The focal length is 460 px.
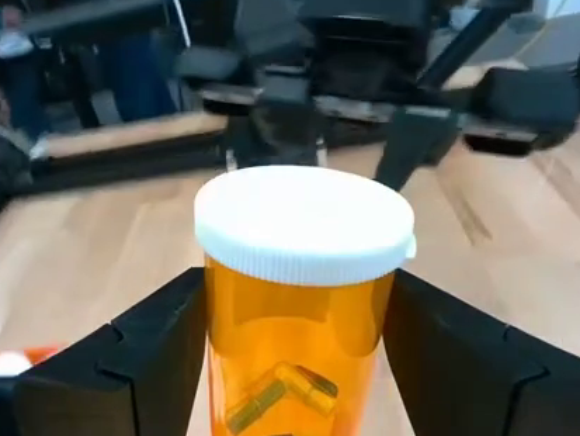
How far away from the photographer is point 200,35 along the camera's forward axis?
2.666 feet

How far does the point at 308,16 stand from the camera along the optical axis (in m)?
0.187

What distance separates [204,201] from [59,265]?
0.430m

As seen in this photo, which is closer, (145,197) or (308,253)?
(308,253)

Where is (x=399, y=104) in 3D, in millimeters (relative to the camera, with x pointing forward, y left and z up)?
(225, -53, 55)

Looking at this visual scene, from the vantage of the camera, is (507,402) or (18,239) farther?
(18,239)

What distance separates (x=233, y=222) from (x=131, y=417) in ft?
0.153

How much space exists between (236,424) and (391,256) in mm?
52

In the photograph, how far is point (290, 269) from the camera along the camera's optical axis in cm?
8.5

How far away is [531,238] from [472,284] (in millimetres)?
73

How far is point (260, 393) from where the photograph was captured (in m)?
0.098

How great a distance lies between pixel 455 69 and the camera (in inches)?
20.13

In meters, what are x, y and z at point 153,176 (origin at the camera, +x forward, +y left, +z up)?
(0.563, 0.173, 0.052)

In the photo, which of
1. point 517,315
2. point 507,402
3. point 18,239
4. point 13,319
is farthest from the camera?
point 18,239

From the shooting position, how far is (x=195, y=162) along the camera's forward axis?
553 mm

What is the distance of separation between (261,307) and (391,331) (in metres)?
0.030

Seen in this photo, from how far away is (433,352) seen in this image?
8.1 cm

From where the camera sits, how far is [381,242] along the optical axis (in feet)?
0.290

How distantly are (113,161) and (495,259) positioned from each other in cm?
46.3

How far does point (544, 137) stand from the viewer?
222mm

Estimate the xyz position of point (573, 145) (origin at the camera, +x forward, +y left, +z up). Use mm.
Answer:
(472, -281, 72)

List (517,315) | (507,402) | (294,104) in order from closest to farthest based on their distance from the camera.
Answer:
1. (507,402)
2. (294,104)
3. (517,315)

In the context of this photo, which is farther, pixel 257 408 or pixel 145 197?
pixel 145 197
